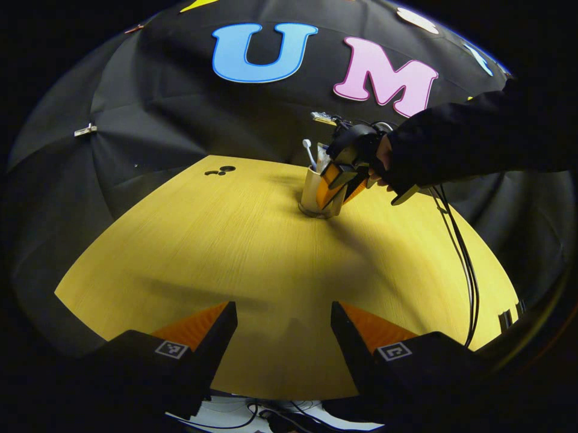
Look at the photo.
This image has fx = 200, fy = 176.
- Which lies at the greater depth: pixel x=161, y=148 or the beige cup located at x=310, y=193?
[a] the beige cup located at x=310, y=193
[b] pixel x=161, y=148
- [b] pixel x=161, y=148
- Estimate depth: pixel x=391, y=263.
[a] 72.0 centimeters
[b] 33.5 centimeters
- [b] 33.5 centimeters
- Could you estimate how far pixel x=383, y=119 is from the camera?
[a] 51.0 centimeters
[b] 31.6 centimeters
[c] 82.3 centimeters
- [a] 51.0 centimeters
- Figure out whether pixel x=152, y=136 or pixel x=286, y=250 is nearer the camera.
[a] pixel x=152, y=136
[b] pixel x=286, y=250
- [b] pixel x=286, y=250
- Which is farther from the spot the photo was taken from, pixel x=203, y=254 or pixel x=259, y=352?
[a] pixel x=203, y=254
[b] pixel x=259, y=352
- [a] pixel x=203, y=254
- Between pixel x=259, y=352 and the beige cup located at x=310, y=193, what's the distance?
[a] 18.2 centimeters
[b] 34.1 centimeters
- [b] 34.1 centimeters
